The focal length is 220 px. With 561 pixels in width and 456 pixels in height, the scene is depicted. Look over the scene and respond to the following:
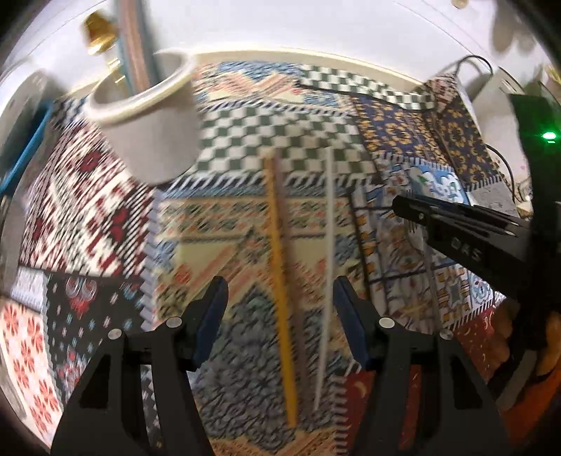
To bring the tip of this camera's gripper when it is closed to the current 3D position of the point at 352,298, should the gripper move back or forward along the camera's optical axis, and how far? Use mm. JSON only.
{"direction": "back", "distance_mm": 39}

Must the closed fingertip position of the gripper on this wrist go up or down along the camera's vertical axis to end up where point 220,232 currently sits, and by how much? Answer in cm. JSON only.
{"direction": "up", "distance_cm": 3.0}

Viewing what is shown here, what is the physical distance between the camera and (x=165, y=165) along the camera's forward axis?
15.5 cm

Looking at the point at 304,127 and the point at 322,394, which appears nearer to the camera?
the point at 322,394

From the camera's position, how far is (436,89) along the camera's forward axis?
8.90 inches

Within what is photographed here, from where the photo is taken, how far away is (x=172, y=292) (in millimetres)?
140

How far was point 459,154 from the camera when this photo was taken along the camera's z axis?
243 mm

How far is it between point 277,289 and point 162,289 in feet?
0.286

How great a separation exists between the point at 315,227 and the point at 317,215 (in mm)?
11

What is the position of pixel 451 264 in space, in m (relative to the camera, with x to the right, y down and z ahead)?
(0.191, 0.043, 0.184)

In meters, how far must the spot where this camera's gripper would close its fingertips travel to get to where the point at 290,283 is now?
0.027

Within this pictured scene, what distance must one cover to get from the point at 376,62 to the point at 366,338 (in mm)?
386

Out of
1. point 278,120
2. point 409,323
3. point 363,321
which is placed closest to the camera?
point 363,321

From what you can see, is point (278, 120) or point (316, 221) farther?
point (278, 120)

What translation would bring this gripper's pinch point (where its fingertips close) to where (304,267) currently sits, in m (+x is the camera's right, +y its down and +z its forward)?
(0.018, -0.004, 0.032)

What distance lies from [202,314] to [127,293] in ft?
0.341

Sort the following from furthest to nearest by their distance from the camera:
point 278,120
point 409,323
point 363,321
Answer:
point 278,120, point 409,323, point 363,321

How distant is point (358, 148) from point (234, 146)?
0.136m

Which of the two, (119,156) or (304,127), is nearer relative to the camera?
(119,156)

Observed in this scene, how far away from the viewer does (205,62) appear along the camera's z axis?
8.71 inches

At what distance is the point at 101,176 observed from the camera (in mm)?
164

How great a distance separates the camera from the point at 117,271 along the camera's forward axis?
0.136 meters

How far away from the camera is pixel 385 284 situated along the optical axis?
0.544ft

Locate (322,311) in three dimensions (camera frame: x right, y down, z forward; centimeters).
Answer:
(3.1, 6.4, 15.1)

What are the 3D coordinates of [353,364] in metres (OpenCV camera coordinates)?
(0.056, 0.108, 0.137)

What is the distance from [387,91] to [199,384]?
0.458 metres

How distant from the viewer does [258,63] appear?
0.770ft
